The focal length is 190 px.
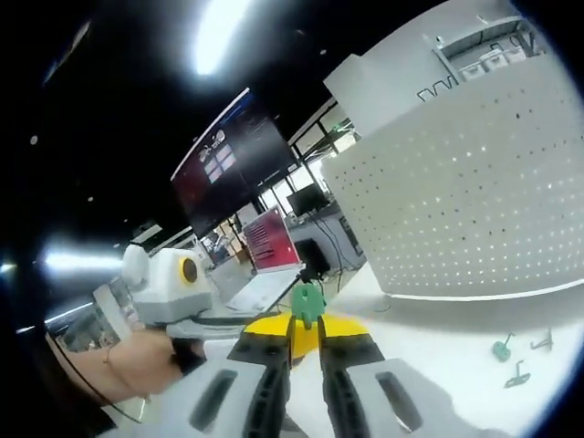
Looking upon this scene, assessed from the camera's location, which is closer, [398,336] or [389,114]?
[398,336]

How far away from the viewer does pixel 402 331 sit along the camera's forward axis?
321mm

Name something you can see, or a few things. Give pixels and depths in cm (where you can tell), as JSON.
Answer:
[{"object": "green hook", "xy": [307, 306]}, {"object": "white table", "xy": [429, 364], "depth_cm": 20.9}]

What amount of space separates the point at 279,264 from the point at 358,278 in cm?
32.1

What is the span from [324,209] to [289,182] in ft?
8.334

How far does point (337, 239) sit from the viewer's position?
2.597 meters

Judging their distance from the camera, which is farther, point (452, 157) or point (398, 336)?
point (398, 336)

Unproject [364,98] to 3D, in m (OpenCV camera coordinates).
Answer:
(0.880, -1.827, 2.263)

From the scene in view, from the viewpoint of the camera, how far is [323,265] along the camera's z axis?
2703mm

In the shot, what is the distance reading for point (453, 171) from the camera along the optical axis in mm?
211

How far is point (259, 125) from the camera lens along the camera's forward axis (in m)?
0.562

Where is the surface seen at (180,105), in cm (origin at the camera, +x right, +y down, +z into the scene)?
(-150.7, -145.2, 166.2)

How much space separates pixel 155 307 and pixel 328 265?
2.724m

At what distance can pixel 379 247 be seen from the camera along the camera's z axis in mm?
403

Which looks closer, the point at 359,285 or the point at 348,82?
the point at 359,285

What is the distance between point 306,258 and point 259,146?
2.267 meters

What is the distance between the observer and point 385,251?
15.51 inches

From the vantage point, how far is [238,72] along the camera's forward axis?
66.20 inches
